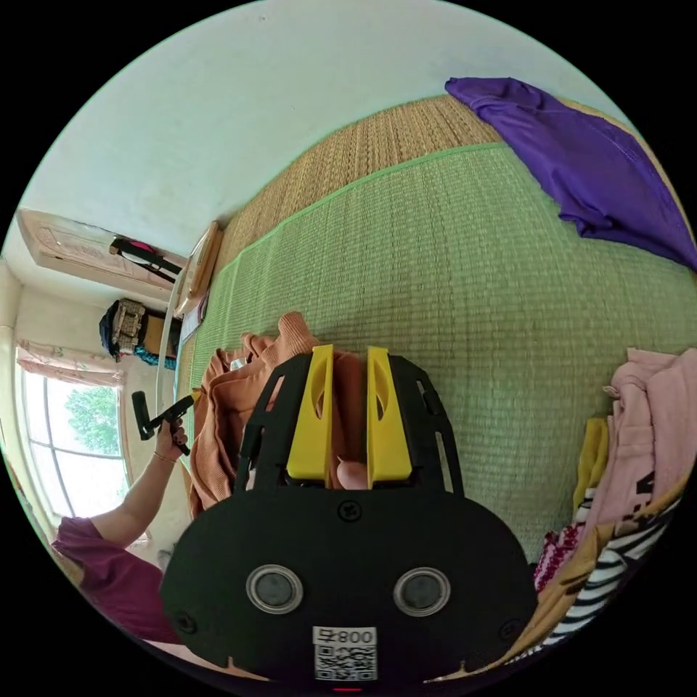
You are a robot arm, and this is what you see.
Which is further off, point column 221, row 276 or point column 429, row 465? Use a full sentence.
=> In this photo, of point column 221, row 276 and point column 429, row 465, the more distant one is point column 221, row 276.
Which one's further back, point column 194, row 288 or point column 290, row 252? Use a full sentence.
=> Between point column 194, row 288 and point column 290, row 252, the object deeper in the scene is point column 194, row 288.
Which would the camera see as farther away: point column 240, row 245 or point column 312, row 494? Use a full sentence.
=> As for point column 240, row 245 and point column 312, row 494, the farther away is point column 240, row 245.
